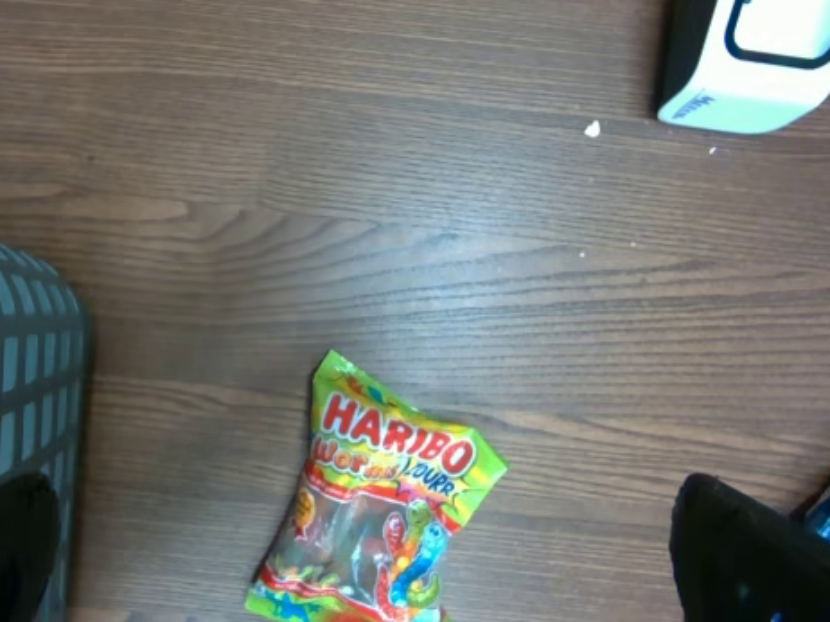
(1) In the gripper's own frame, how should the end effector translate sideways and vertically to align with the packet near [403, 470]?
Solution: To center the packet near [403, 470] on the tool axis, the gripper moves 2.9 cm to the right and 19.0 cm down.
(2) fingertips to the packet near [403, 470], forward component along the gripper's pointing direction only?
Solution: Along the gripper's pointing direction, the packet near [403, 470] lies ahead of the fingertips by 21.8 cm.
